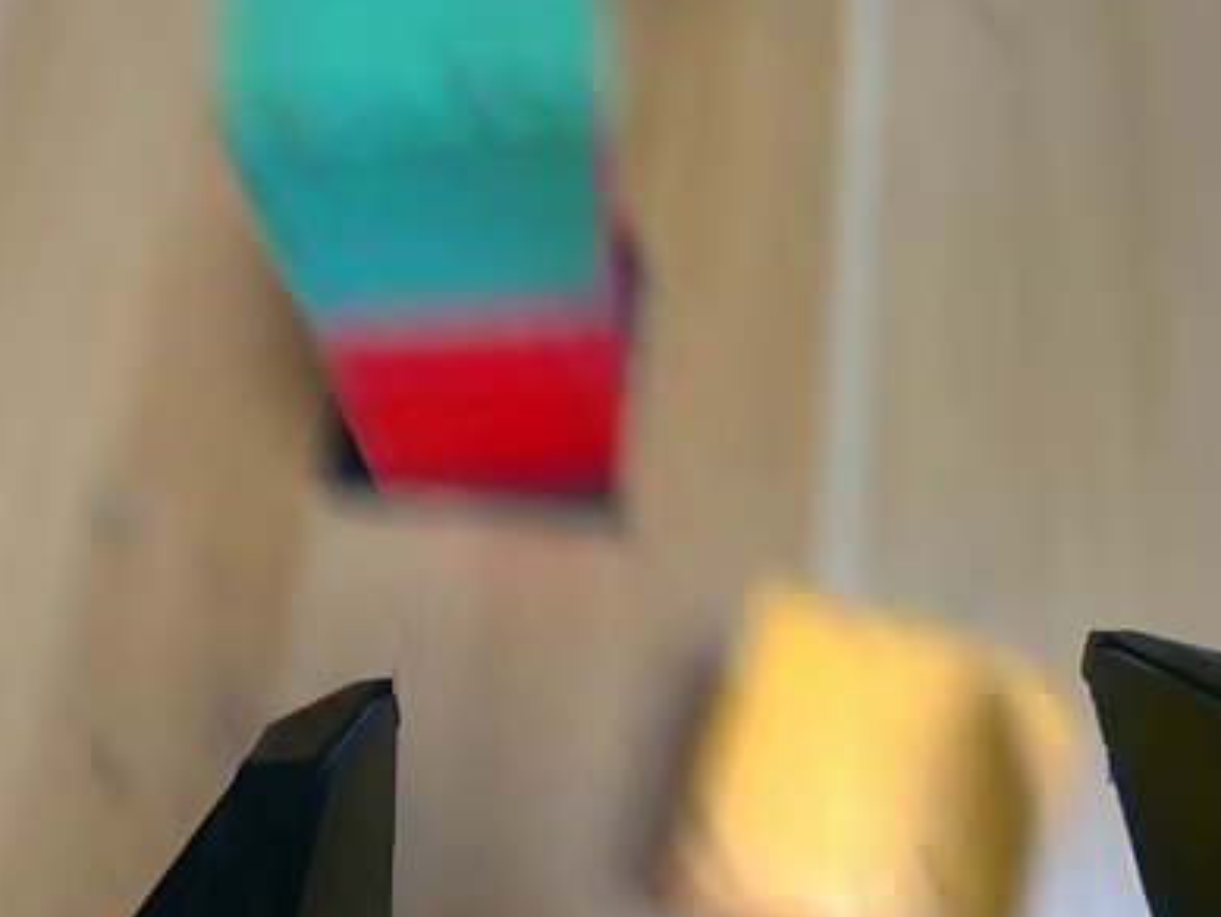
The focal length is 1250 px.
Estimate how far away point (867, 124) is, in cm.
22.6
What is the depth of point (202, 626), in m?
0.203
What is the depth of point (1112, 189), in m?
0.222
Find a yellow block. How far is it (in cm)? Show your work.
Location: (877, 755)
Edges: (705, 744), (1033, 839)
Apparent span = √((1033 - 705)² + (839 - 744)²) = 341 px
Physical span ≈ 4.2 cm
Depth = focal length · physical span / apparent span = 1250 · 4.2 / 341 = 15.4 cm
